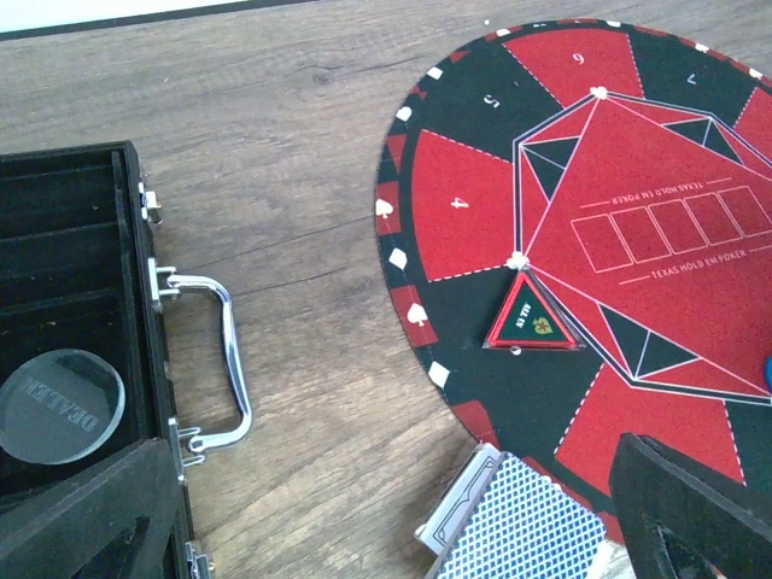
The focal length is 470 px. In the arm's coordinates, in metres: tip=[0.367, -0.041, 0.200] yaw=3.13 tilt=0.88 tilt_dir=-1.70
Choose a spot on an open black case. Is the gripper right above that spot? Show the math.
Open black case: pixel (72, 241)
Going straight down, the gripper lands at: (344, 497)
Gap right in the picture: about -0.169 m
Gap up in the picture: about 0.139 m
Picture right, in the arm's axes = (cos(yaw), sin(yaw)) = (cos(3.13), sin(3.13)) = (-1.000, 0.012)
Picture up, in the arm's axes = (-sin(yaw), cos(yaw)) = (-0.012, -1.000)
Move = gap right * picture right + gap up * picture up = -0.169 * (-1.000, 0.012) + 0.139 * (-0.012, -1.000) = (0.167, -0.141) m
New position = tip + move = (0.367, -0.041) + (0.167, -0.141) = (0.534, -0.182) m
Distance to move = sqrt(0.167^2 + (-0.141)^2) = 0.219 m
Lined up (within 0.02 m)? 0.219 >= 0.02, so no
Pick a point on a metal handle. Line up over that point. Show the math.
Metal handle: pixel (234, 363)
Going straight down, the gripper lands at: (344, 497)
Gap right in the picture: about -0.067 m
Gap up in the picture: about 0.071 m
Picture right, in the arm's axes = (cos(yaw), sin(yaw)) = (cos(3.13), sin(3.13)) = (-1.000, 0.012)
Picture up, in the arm's axes = (-sin(yaw), cos(yaw)) = (-0.012, -1.000)
Move = gap right * picture right + gap up * picture up = -0.067 * (-1.000, 0.012) + 0.071 * (-0.012, -1.000) = (0.066, -0.072) m
New position = tip + move = (0.367, -0.041) + (0.066, -0.072) = (0.433, -0.113) m
Distance to move = sqrt(0.066^2 + (-0.072)^2) = 0.098 m
Lined up already (within 0.02 m)? 0.098 >= 0.02, so no
